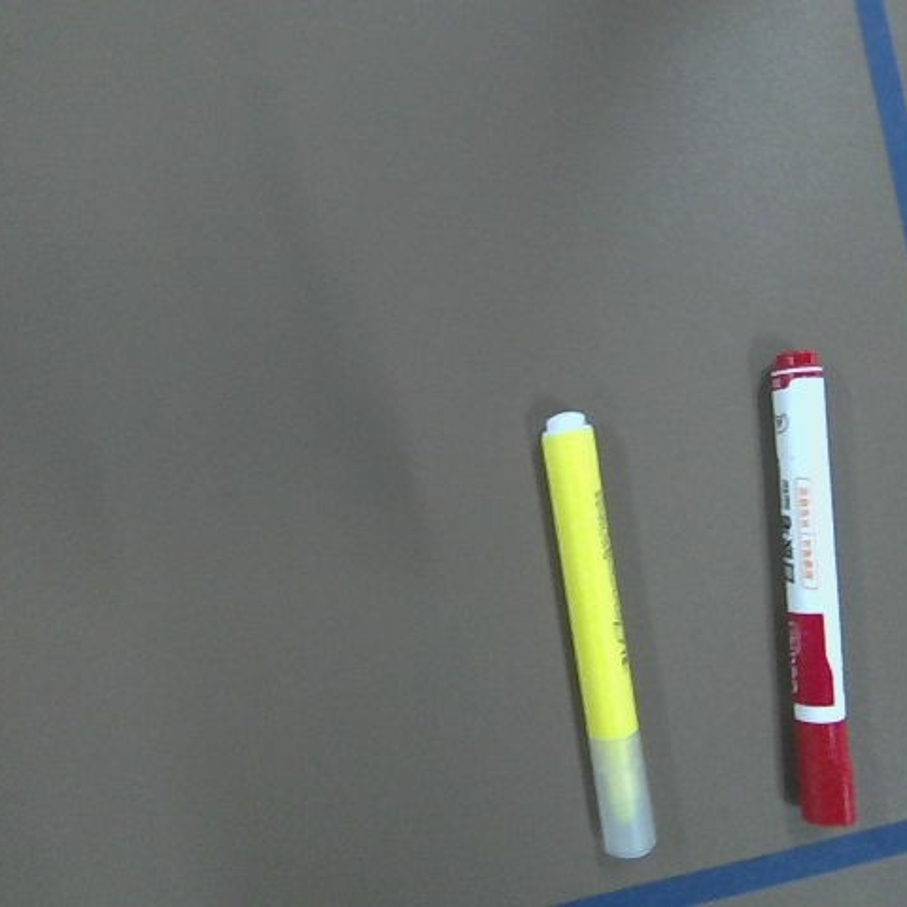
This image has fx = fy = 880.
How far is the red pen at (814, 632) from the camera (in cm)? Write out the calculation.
True size: about 14.4 cm
Opposite edges: (793, 353), (829, 824)
Apparent size = sqrt((829 - 793)^2 + (824 - 353)^2) = 472 px
Distance from the camera = focal length * true size / apparent size = 880 * 14.4 / 472 = 26.8 cm
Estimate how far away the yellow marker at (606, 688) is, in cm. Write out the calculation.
True size: about 13.5 cm
Opposite edges: (564, 412), (632, 857)
Apparent size = sqrt((632 - 564)^2 + (857 - 412)^2) = 450 px
Distance from the camera = focal length * true size / apparent size = 880 * 13.5 / 450 = 26.4 cm
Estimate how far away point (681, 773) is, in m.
0.276
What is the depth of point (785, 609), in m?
0.281
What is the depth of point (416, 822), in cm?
26.9
